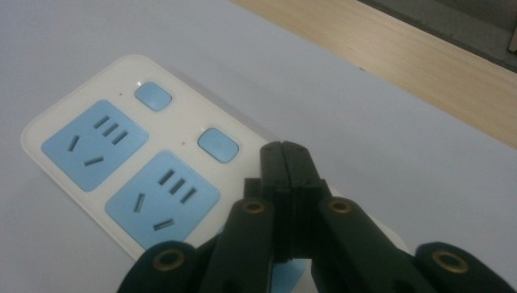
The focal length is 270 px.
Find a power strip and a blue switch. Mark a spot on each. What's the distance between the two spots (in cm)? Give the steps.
Power strip: at (122, 151), depth: about 11.6 cm
Blue switch: at (217, 145), depth: about 11.9 cm
Difference across the image: about 4.1 cm
Depth difference = 11.9 - 11.6 = 0.3 cm
Total distance = sqrt(difference across the image^2 + depth difference^2) = sqrt(4.1^2 + 0.3^2) = 4.1 cm
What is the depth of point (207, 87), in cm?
17.1
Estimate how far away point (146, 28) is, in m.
0.190
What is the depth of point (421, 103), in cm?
17.4
